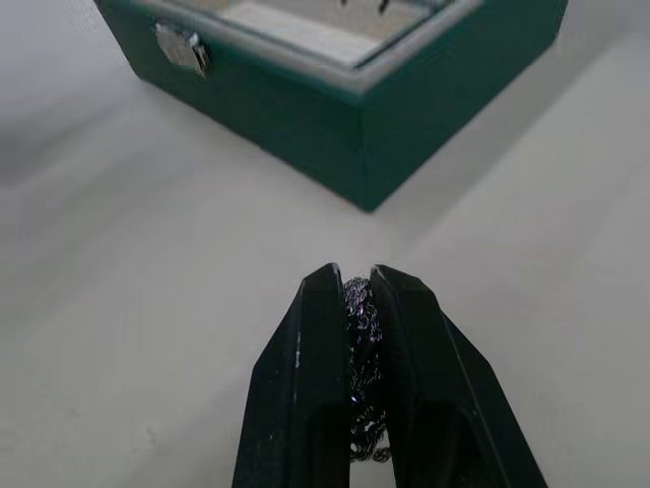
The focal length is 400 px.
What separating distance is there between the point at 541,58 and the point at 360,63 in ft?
0.529

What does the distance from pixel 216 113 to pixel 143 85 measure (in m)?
0.109

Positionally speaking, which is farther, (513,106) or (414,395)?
(513,106)

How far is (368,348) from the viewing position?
0.257 feet

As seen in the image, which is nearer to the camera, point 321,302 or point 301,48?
point 321,302

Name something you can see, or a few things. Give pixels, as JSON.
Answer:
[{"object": "silvery chain", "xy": [362, 330]}]

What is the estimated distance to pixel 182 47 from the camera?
188 mm

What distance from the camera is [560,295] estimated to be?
0.474ft

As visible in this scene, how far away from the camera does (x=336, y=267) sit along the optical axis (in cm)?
8.9

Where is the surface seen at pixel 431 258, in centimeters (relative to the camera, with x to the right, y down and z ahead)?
(4.4, 0.7, 16.4)

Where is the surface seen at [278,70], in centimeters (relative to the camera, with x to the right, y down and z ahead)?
(-1.8, -6.6, 15.3)

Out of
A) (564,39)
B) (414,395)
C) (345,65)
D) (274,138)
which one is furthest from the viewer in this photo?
(564,39)

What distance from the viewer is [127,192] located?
0.712 ft

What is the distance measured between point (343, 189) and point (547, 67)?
15.5 centimetres

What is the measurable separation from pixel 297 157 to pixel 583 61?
18.2 cm

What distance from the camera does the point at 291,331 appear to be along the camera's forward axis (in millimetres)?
70

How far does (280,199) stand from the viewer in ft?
0.646

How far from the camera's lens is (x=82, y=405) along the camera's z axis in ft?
0.481
